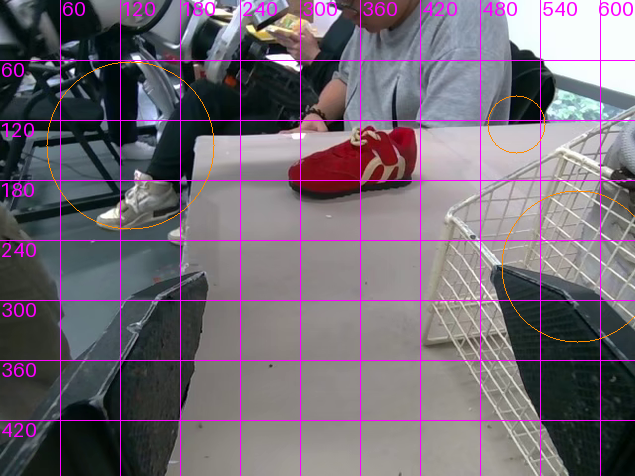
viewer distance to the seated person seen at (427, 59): 0.800 m
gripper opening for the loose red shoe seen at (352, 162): 0.066 m
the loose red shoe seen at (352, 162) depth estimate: 0.433 m
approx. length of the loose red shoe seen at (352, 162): 0.155 m
